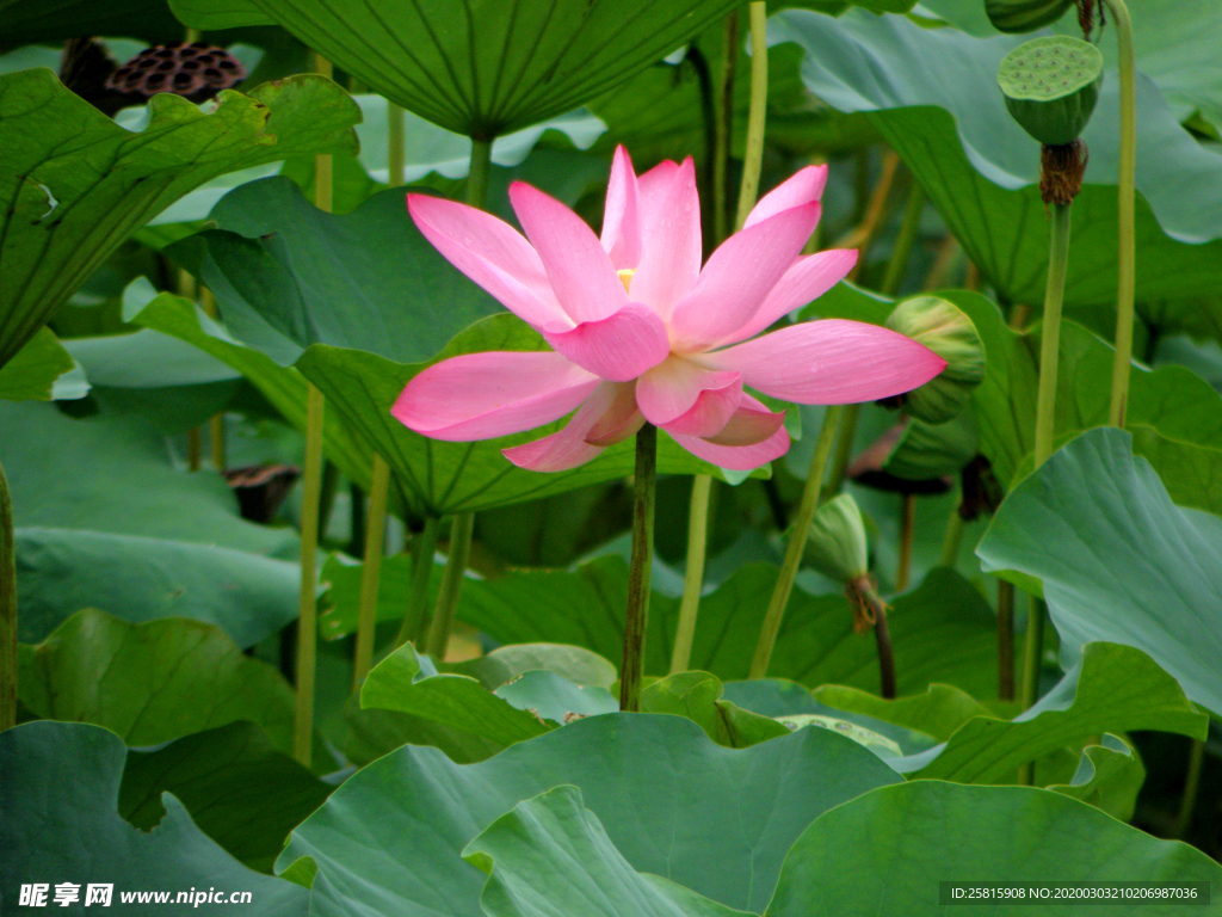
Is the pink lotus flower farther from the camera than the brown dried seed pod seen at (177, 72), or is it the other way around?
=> the brown dried seed pod
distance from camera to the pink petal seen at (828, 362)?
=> ~0.613 meters
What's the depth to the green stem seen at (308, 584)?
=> ~0.926 meters
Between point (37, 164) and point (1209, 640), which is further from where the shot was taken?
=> point (1209, 640)
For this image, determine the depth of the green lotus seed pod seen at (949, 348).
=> ~0.851 meters
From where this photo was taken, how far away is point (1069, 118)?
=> ~0.772 meters
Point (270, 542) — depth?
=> ~1.124 meters
